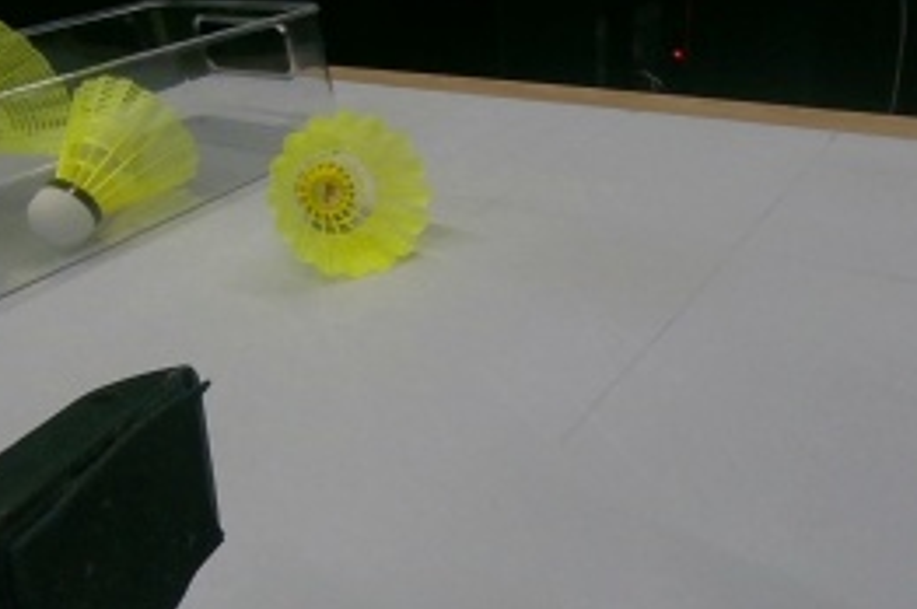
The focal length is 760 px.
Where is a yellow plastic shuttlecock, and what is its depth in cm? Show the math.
Location: (348, 183)
Opposite edges: (350, 113), (350, 274)
Size in pixels = 274 - 113 = 161 px
True size ≈ 6.3 cm
Distance = focal length * true size / size in pixels = 760 * 6.3 / 161 = 29.7 cm
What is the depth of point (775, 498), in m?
0.195
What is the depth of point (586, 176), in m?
0.380
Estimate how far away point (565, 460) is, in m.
0.212
